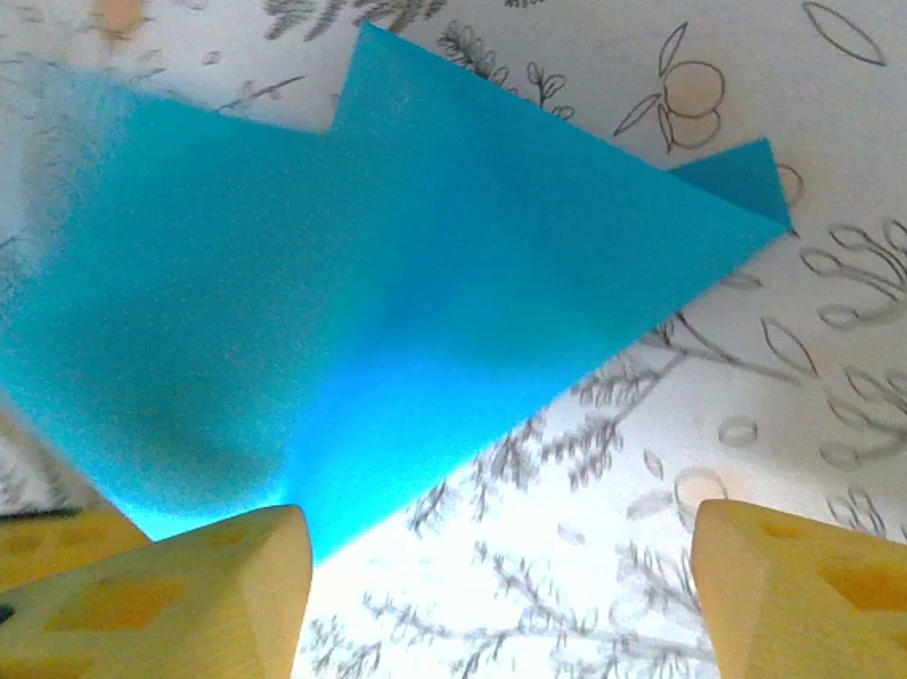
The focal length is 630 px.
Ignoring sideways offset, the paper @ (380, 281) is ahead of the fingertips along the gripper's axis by 0.045 meters.
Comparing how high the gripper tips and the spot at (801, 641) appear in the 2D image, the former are higher.
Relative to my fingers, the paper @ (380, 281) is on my left.
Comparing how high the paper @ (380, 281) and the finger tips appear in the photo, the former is higher.
